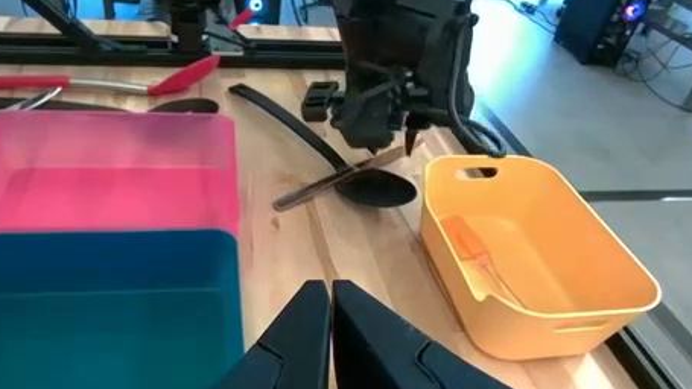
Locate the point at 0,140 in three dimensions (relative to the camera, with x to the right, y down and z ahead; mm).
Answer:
(-355, -57, 474)

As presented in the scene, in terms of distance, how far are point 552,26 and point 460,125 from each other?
3765 millimetres

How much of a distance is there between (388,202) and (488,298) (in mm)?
183

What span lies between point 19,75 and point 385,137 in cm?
53.9

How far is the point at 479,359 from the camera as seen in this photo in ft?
1.40

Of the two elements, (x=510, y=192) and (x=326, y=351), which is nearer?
(x=326, y=351)

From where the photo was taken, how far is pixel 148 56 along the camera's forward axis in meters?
0.73

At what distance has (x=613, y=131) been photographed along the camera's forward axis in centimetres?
267.5

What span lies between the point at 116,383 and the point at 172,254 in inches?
4.28

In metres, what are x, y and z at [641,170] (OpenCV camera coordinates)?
(1.323, -0.102, 2.396)

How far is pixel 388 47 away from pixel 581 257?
0.855ft

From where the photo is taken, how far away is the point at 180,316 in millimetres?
398

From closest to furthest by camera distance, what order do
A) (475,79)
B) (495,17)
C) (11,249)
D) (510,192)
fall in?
(11,249), (510,192), (475,79), (495,17)

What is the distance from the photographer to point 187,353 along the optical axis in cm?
37.4

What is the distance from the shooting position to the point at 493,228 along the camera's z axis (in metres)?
0.56

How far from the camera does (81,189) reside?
19.76 inches

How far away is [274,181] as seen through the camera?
56.9 cm

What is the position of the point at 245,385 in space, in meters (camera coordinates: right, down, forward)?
(-0.013, 0.024, 0.060)

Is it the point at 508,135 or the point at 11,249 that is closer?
the point at 11,249

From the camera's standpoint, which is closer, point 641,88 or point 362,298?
point 362,298

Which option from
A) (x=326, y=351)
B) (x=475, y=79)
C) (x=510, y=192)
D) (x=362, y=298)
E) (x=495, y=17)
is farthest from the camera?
(x=495, y=17)

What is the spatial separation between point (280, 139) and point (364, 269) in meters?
0.24

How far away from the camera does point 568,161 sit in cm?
237.9
